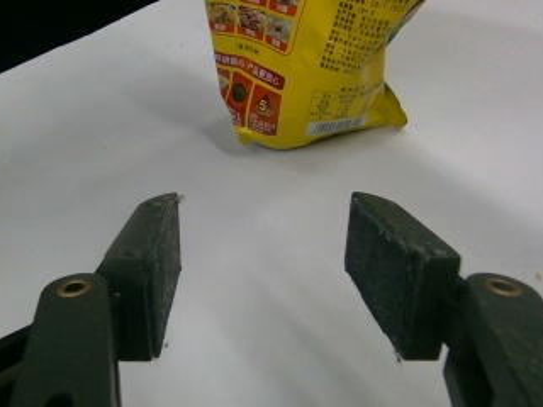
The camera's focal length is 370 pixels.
Depth comparison of point [158, 316] and point [240, 180]: the farther is point [240, 180].
Between the yellow snack bag near [304, 63] and point [528, 302], the lens is nearest to point [528, 302].
Point [445, 197] appears at a camera distance of 17.9 centimeters.
The Euclidean distance from the yellow snack bag near [304, 63] to point [240, 180] measures 7.0 centimeters.
Of point [265, 340] and point [70, 143], the shallower in depth is point [265, 340].
